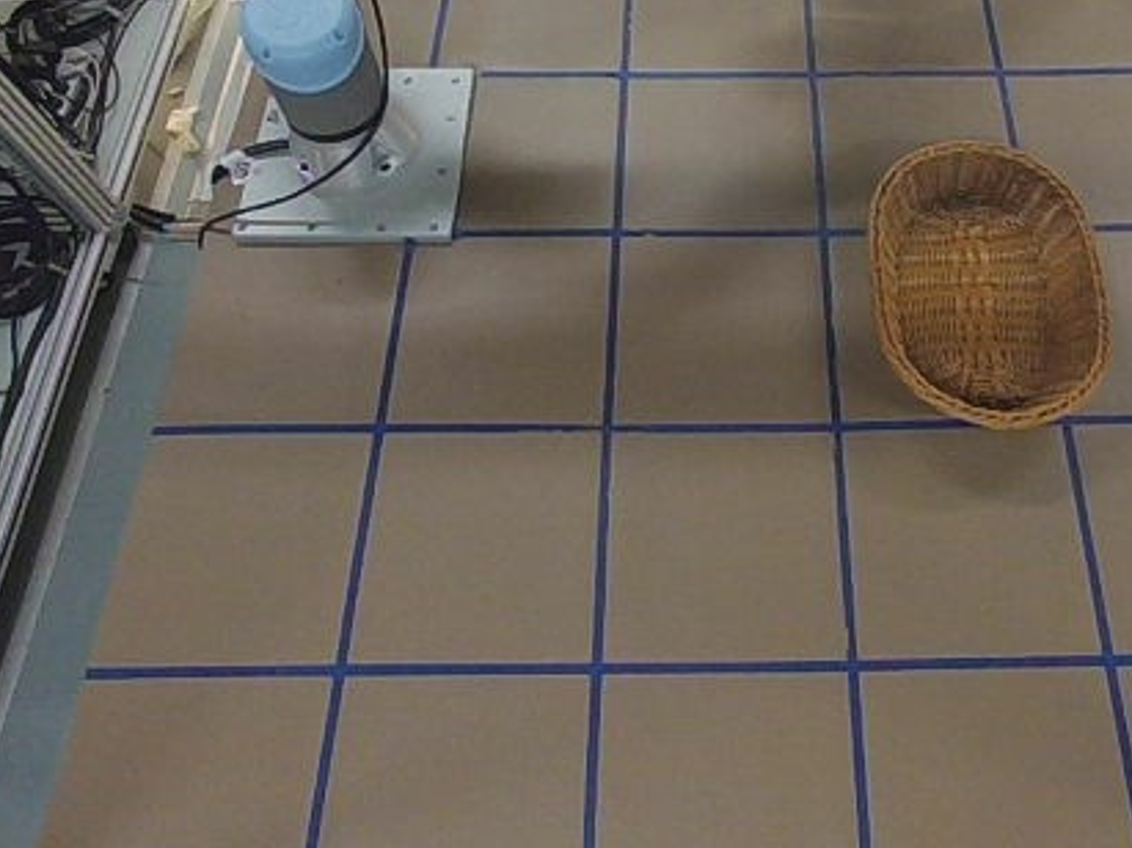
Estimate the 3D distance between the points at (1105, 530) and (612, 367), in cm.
52.7
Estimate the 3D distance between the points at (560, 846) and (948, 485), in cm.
48.8
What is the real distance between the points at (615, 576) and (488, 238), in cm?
42.5
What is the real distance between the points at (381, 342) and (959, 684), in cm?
68.7
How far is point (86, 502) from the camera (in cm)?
185.1
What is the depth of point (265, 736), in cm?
91.8
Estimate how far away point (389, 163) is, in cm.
118.2
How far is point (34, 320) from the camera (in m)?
1.861
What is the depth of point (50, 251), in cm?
190.8
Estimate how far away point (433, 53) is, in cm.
131.3
